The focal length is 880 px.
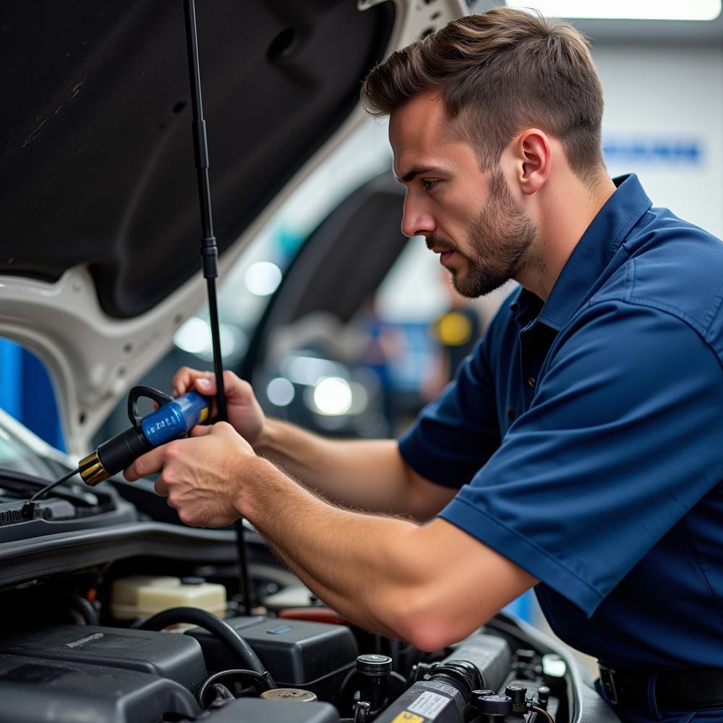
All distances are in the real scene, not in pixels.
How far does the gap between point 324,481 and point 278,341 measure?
3.43m

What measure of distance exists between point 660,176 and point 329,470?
733 centimetres

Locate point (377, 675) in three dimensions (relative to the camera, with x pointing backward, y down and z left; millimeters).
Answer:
(-1067, 379, -19)

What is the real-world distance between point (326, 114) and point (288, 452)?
601mm

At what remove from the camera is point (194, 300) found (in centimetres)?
170

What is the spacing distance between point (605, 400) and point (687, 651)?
348 millimetres

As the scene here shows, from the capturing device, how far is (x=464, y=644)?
135 cm

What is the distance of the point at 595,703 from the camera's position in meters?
1.17

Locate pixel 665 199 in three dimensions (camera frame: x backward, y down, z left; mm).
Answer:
(-8117, -1493, -2796)

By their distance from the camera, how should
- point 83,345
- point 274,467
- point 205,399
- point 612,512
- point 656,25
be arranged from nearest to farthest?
1. point 612,512
2. point 274,467
3. point 205,399
4. point 83,345
5. point 656,25

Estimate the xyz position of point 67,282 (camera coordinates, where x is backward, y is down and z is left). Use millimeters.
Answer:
(-1454, -129, 484)

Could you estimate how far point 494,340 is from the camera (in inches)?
60.1

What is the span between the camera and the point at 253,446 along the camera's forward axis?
1.53 m

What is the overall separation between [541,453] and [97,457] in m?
0.57

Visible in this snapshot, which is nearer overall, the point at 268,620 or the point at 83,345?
the point at 268,620

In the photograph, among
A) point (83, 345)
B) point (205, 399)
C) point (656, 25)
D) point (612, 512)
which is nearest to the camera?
point (612, 512)

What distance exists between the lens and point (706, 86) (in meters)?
8.17

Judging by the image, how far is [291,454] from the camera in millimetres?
1585

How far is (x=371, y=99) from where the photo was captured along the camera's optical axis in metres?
1.29

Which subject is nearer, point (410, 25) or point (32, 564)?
point (32, 564)

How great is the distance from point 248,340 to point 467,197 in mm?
3336

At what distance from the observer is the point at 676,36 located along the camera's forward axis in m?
8.01
